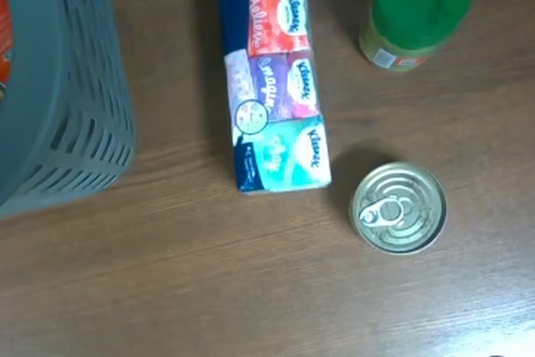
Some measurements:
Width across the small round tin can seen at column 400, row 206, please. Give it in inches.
2.9 inches
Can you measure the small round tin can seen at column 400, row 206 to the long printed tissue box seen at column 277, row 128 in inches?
approx 4.7 inches
